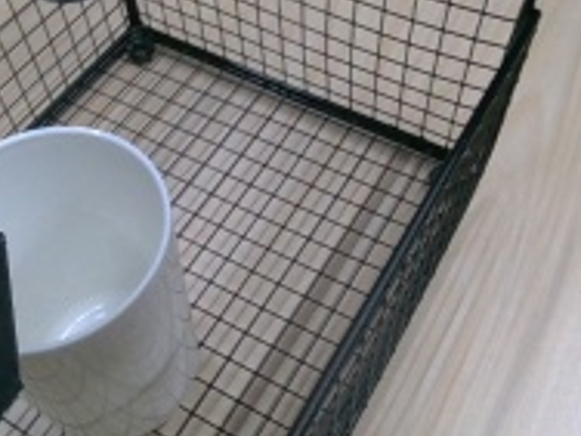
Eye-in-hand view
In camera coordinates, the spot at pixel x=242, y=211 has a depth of 12.3 in.
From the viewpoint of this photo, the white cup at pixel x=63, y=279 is 10.1 in away.
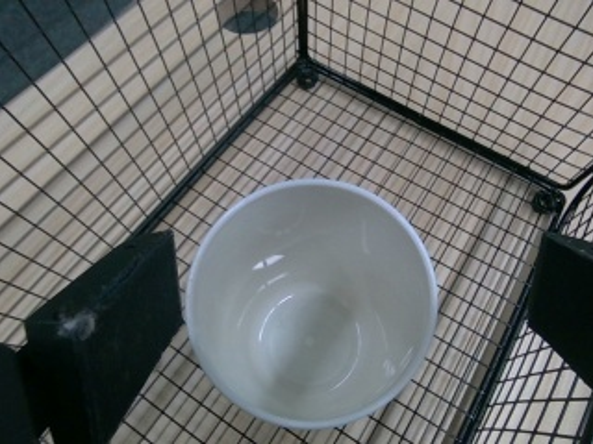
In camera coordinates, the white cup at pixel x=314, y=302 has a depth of 8.6 in.
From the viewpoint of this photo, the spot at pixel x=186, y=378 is 8.2 in away.
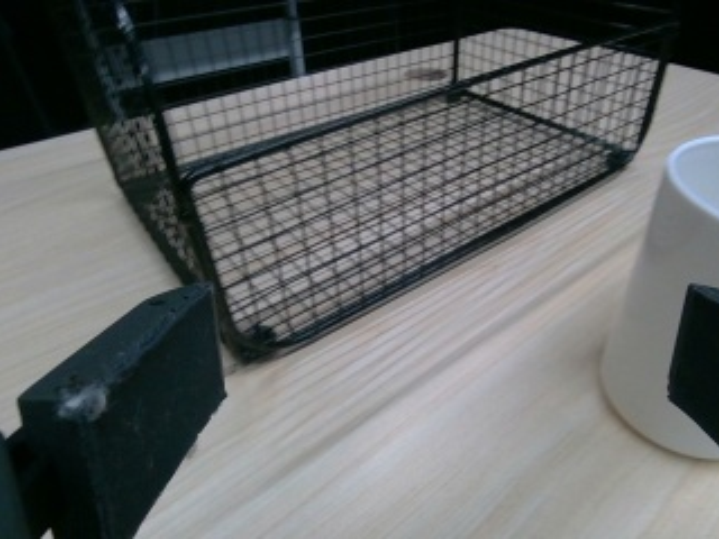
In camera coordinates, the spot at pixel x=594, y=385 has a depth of 8.0 in.
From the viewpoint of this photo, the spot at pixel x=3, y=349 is 9.6 in away.
